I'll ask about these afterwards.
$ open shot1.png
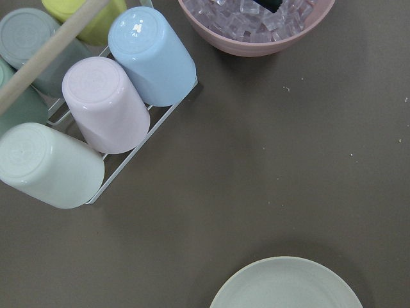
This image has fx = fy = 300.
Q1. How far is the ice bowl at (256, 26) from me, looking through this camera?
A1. 38.5 cm

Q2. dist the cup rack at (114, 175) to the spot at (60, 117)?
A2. 11.6 cm

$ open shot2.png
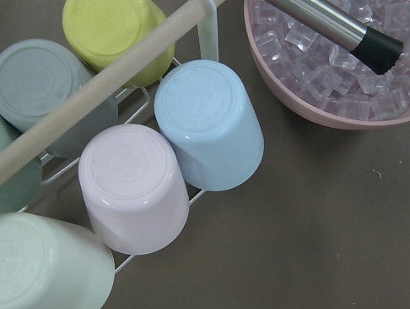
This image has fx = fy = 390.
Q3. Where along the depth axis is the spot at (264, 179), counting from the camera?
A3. 38.4 cm

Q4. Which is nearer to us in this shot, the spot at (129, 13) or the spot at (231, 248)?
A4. The spot at (129, 13)

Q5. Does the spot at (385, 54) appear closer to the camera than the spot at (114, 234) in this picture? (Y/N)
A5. N

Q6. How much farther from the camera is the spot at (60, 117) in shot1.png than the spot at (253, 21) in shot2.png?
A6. 6.6 cm

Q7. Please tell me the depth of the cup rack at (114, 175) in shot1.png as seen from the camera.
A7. 40.2 cm

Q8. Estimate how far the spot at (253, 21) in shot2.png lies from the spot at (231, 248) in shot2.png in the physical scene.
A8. 20.8 cm

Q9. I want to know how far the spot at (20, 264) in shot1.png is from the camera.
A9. 38.8 cm

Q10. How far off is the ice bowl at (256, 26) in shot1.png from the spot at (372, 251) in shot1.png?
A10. 32.7 cm

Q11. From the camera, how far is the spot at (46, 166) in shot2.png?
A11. 39.0 cm

